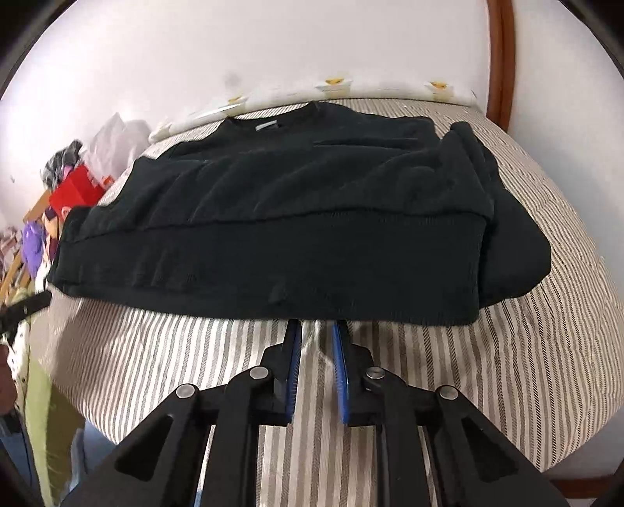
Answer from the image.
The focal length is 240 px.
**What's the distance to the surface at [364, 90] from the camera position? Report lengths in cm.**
42.3cm.

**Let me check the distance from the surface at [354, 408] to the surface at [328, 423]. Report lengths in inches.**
2.6in.

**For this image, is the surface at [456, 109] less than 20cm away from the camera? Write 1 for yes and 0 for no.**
0

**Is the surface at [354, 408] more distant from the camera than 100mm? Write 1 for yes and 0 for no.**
0

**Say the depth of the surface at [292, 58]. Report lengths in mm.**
399mm.

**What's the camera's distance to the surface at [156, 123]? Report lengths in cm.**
52.2cm.

